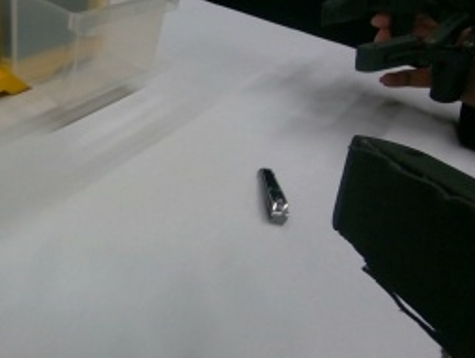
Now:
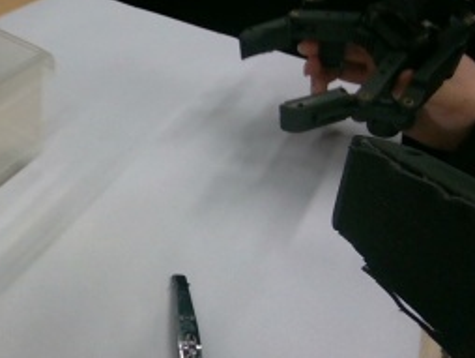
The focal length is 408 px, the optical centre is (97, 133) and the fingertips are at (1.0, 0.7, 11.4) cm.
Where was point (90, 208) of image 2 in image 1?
[188, 125]
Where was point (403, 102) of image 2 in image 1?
[463, 44]
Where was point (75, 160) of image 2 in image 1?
[173, 95]
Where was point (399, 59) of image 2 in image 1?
[462, 17]
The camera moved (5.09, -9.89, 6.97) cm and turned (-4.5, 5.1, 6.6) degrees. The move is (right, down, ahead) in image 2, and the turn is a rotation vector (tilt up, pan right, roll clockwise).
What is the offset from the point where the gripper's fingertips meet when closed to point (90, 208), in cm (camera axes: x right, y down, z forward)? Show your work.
Match in image 1: (188, 125)
Lens distortion: small
With the camera's turn undone = (188, 125) rotated by (4.5, -5.1, -6.6) degrees = (148, 85)
Disparity in y = 85 - 208 = -123 px
Pixels from centre = 85 - 133 = -48 px
Depth = (focal length * move down - pixels from centre * move ahead) / disparity = (408 * (-9.89) - (-48) * 6.97) / (-123) = (-4035.12 - (-334.56)) / (-123) = -3700.56 / (-123) = 30.1 cm
Right of the camera = (x - centre x) * depth / focal length = (90 - 97) * 30.1 / 408 = -0.5 cm
Down from the camera = (y - centre y) * depth / focal length = (208 - 133) * 30.1 / 408 = 5.5 cm
From the fingertips = (right, down, depth) - fingertips = (-0.5, 5.5, 30.1) - (1.0, 0.7, 11.4) = (-1.5, 4.8, 18.7) cm
Between the fingers? no
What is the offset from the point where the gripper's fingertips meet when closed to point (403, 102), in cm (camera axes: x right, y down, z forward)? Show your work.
Match in image 1: (463, 44)
Lens distortion: small
With the camera's turn undone = (463, 44) rotated by (4.5, -5.1, -6.6) degrees = (396, -20)
Disparity in y = -20 - 102 = -122 px
Pixels from centre = -20 - 133 = -153 px
Depth = (focal length * move down - pixels from centre * move ahead) / disparity = (408 * (-9.89) - (-153) * 6.97) / (-122) = (-4035.12 - (-1066.41)) / (-122) = -2968.71 / (-122) = 24.3 cm
Right of the camera ~ 18.5 cm
Down from the camera ~ -1.9 cm
From the fingertips = (right, down, depth) - fingertips = (18.5, -1.9, 24.3) - (1.0, 0.7, 11.4) = (17.5, -2.6, 12.9) cm
Between the fingers? no
